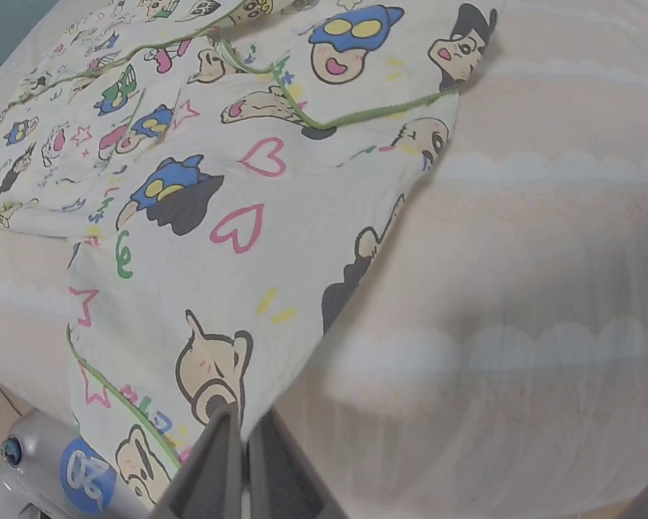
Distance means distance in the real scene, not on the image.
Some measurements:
The vector from the spot at pixel x=23, y=339 to the spot at pixel x=217, y=165 has a length of 17.4 centimetres.
Out of the spot at pixel x=508, y=351 and the spot at pixel x=217, y=165, closest to the camera is the spot at pixel x=508, y=351.
The spot at pixel x=23, y=339 lies at roughly 12.9 centimetres from the camera.
The camera is separated from the spot at pixel x=259, y=30 by 20.3 centimetres.
Looking through the camera, the spot at pixel x=437, y=259 is about 12.5 centimetres away.
The camera sees the spot at pixel x=379, y=341 at a depth of 11.6 centimetres.
The distance between the lens and the spot at pixel x=504, y=197 is 13.0 centimetres.
The actual distance between the spot at pixel x=437, y=259 and the spot at pixel x=504, y=197 is close to 4.4 centimetres.
